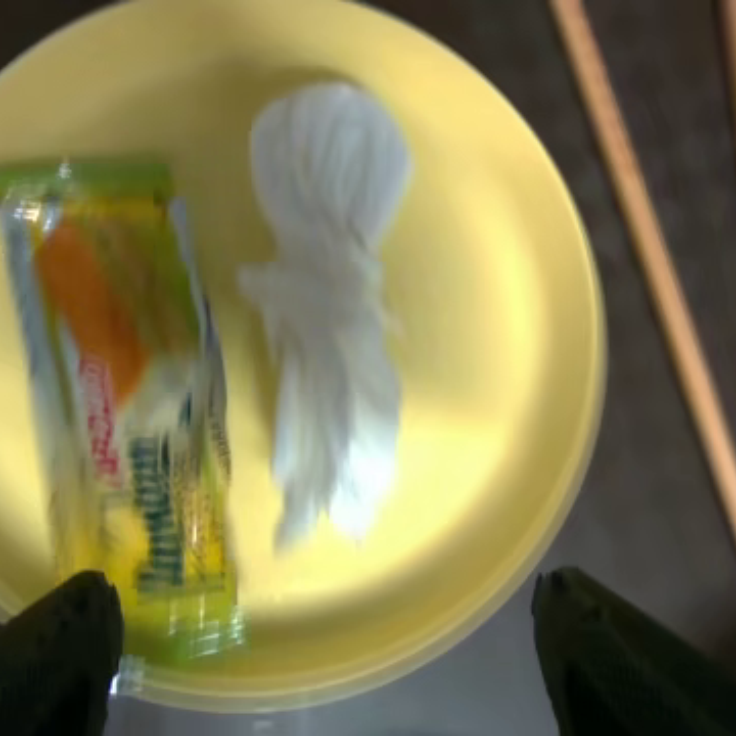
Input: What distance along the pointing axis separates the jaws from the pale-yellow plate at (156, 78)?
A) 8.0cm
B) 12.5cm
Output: B)
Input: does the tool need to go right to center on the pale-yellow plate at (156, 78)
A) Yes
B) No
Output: B)
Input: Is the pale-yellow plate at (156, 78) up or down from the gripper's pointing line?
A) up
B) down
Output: A)
